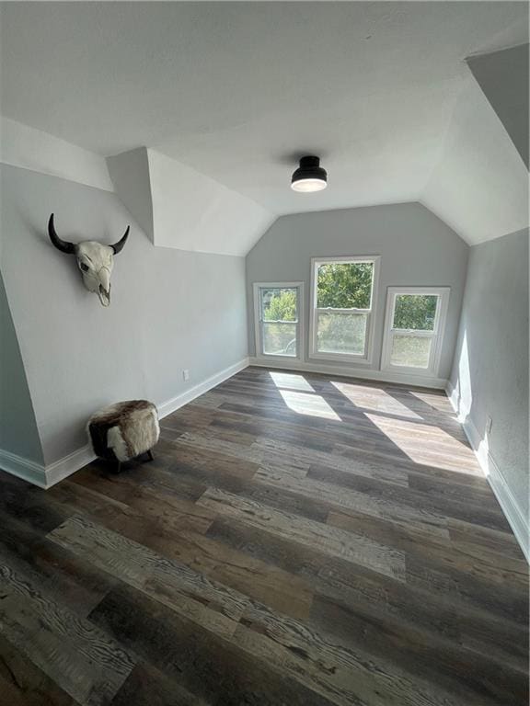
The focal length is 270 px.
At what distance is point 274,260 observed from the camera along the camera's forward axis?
435 cm

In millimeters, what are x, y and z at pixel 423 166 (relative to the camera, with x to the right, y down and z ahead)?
(1383, -1624, 2396)

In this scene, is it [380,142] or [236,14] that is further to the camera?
[380,142]

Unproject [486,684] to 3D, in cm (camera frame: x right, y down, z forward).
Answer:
(83, 125, 103)

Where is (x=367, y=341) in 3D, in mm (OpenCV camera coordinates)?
(1522, -171, 4078)

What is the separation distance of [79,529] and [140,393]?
1.27 m

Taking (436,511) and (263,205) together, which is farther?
(263,205)

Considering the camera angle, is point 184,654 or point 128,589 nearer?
point 184,654

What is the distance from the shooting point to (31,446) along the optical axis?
6.61 ft

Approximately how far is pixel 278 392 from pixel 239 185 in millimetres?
2464

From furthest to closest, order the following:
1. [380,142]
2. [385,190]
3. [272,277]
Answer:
[272,277] > [385,190] > [380,142]

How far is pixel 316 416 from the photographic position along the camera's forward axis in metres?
3.04

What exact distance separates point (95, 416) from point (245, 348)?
2.89 m

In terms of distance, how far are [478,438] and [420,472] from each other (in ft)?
2.25

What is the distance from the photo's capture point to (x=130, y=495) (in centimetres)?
196

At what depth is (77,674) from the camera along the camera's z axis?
1070 mm

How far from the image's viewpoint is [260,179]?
2.68 metres

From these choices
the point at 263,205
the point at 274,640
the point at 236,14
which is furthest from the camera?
the point at 263,205

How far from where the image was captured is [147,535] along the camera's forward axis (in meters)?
1.65

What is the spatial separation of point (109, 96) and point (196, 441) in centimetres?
246

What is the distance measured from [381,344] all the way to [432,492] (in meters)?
2.36

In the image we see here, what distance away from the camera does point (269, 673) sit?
107 cm

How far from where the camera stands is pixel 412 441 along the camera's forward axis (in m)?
2.55
